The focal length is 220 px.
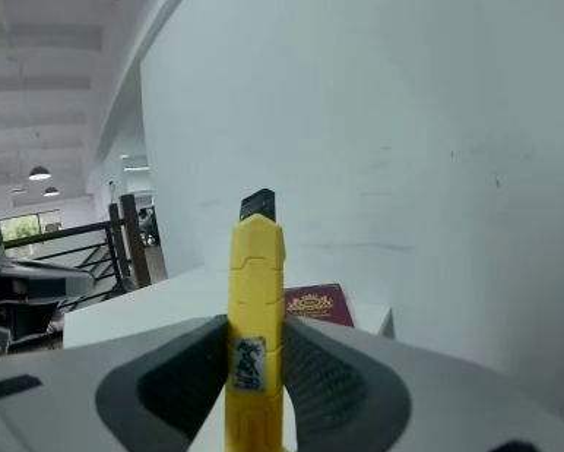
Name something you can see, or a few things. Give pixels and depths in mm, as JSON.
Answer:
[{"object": "yellow utility knife", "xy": [254, 347], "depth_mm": 104}]

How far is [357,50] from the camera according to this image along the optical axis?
15.50 inches

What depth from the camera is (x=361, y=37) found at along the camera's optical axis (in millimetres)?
378

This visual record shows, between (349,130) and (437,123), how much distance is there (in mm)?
179

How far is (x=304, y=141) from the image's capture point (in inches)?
20.98

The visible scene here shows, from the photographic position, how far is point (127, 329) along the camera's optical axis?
18.69 inches

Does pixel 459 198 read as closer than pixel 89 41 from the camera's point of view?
Yes

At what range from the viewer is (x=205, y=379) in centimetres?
8.5

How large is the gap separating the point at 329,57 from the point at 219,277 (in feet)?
2.60

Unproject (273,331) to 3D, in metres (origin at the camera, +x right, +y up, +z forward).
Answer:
(-0.003, -0.053, 0.107)

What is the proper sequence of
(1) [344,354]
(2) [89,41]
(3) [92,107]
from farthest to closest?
(3) [92,107] > (2) [89,41] > (1) [344,354]

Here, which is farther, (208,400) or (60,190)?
(60,190)

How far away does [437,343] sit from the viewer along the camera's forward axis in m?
0.42

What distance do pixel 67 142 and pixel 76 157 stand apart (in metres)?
0.51

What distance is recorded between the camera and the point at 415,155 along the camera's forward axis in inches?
15.24

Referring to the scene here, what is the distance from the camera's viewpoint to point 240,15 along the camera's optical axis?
55.2cm

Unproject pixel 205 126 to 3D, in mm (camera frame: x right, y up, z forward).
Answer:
(-297, 392, 781)

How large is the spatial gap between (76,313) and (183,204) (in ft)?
2.17
